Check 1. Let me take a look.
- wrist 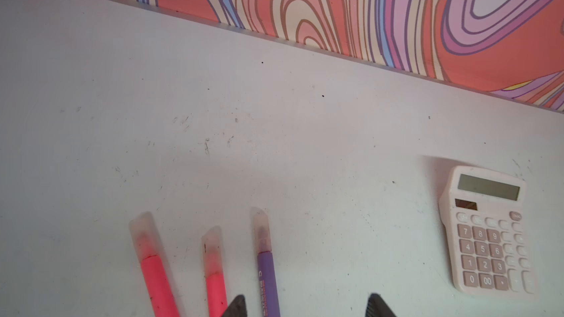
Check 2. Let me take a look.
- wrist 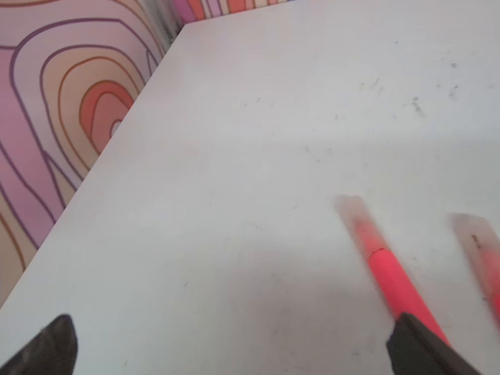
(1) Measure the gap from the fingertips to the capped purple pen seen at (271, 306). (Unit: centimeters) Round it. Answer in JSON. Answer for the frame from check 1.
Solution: {"estimate_cm": 12}
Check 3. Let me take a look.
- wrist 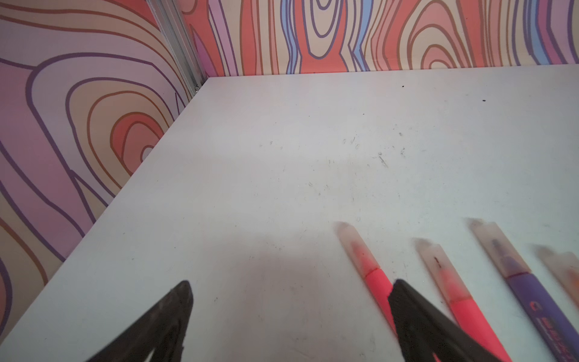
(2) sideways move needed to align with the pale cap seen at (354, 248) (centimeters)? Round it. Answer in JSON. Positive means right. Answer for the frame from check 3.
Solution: {"right_cm": 5}
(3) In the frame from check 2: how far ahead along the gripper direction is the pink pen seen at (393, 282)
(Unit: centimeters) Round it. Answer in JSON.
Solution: {"estimate_cm": 6}
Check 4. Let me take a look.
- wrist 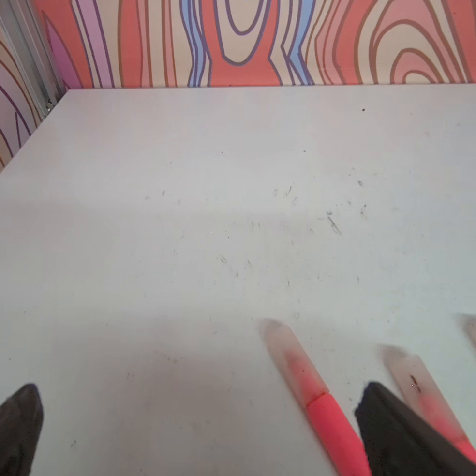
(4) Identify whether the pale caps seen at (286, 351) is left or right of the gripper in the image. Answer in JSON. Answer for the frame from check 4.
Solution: {"estimate": "right"}
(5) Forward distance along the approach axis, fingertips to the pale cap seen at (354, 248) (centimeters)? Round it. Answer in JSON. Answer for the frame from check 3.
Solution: {"estimate_cm": 6}
